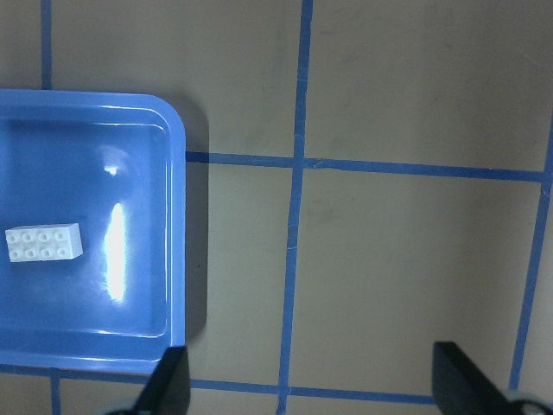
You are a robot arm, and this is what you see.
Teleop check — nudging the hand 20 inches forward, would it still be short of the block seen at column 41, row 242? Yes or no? no
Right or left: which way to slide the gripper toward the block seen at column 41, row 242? left
